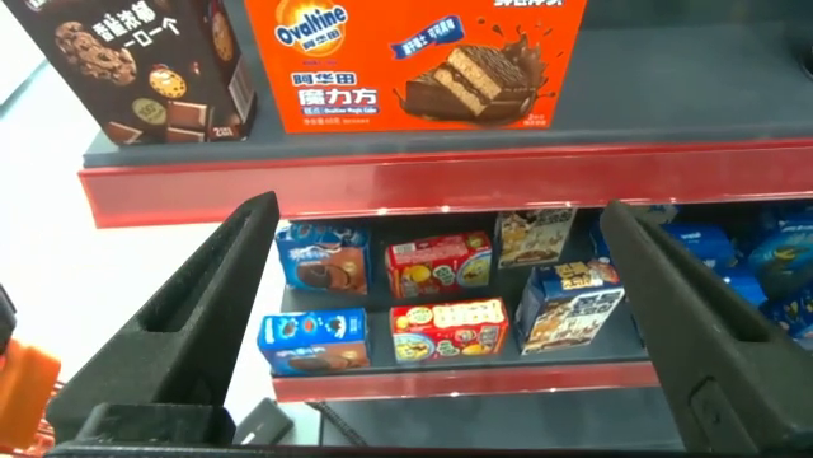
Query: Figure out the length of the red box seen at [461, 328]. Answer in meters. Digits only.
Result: 0.150
